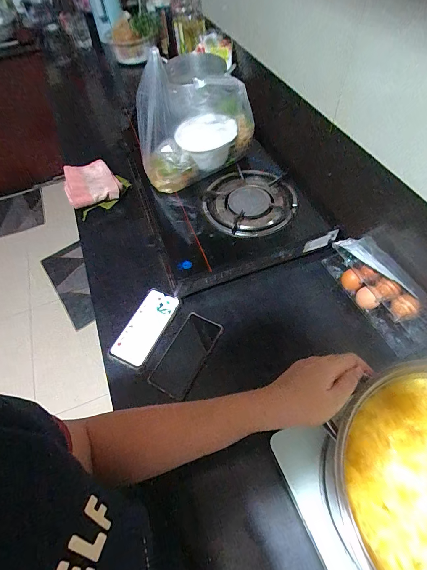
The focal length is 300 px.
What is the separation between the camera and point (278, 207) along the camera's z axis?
643 mm

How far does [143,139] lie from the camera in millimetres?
645

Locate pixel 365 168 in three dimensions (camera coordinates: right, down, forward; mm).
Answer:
(330, -252, 652)

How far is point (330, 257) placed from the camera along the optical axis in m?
0.663

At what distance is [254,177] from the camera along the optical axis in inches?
27.56

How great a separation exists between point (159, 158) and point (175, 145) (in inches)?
1.77

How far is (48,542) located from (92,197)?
758 millimetres

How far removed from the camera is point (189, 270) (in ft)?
1.931

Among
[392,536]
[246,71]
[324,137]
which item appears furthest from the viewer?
[246,71]

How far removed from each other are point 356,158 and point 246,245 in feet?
1.018

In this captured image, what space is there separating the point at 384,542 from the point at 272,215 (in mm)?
528

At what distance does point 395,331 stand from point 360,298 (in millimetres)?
86

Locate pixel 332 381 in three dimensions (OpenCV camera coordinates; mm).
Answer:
(129, 105, 327)

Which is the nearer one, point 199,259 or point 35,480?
point 35,480

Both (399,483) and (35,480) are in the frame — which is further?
(399,483)

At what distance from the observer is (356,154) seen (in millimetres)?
644

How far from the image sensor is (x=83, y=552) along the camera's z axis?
18.8cm

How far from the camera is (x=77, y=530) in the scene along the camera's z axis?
0.193 meters

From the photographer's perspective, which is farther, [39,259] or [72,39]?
[39,259]

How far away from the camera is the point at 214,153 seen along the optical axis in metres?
0.661

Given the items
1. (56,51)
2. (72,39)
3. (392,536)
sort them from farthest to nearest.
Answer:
(56,51) → (72,39) → (392,536)

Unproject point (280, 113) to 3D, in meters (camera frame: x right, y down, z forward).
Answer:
(0.165, -0.423, 0.741)

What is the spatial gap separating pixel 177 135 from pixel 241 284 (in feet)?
1.194
